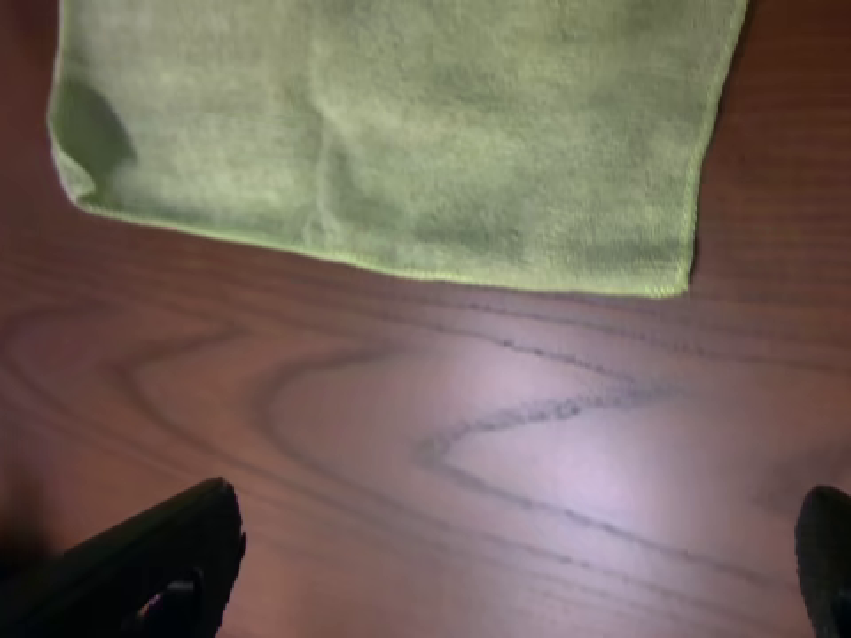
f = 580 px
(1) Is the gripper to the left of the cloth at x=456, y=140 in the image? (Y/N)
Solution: N
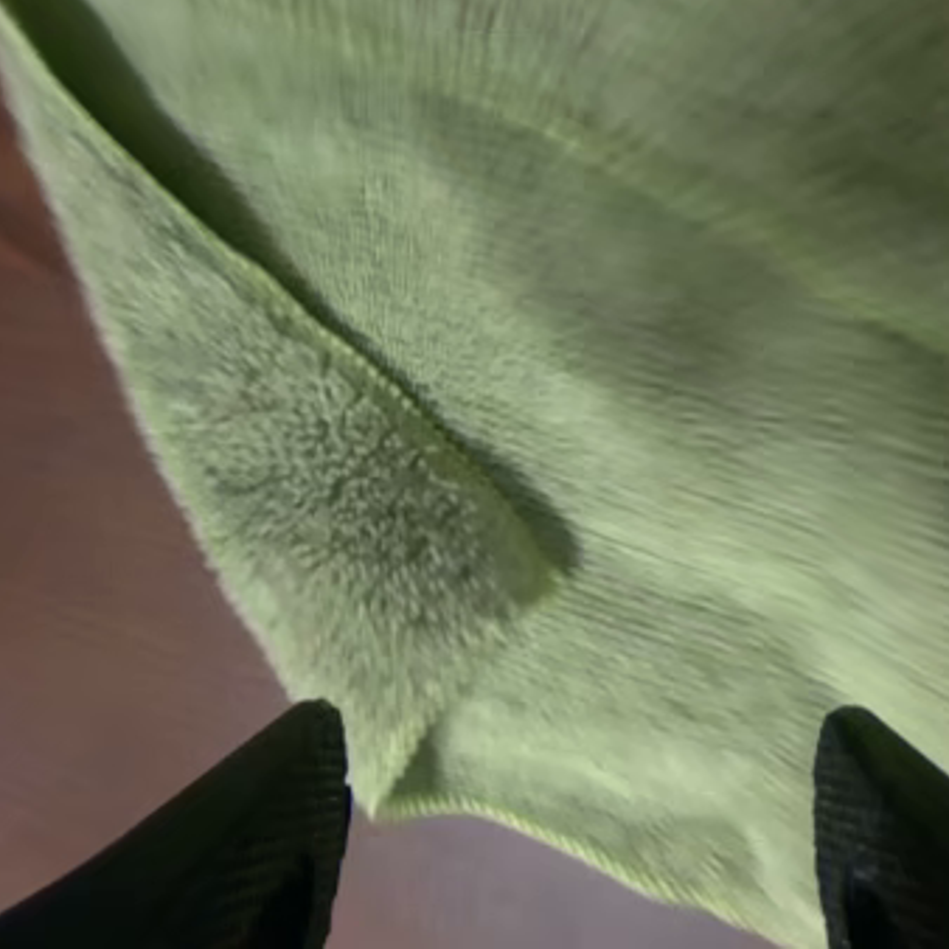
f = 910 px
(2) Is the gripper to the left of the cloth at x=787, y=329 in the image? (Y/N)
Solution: Y
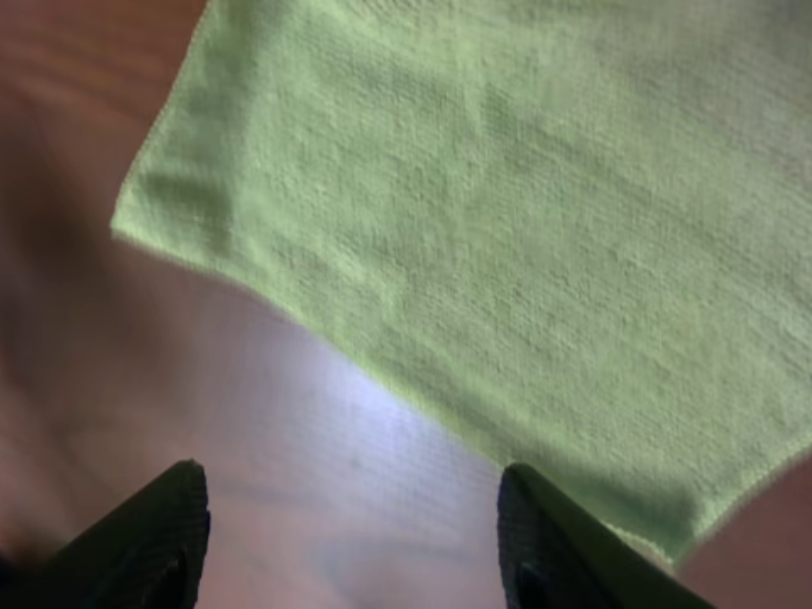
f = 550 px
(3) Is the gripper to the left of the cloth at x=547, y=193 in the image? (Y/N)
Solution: Y
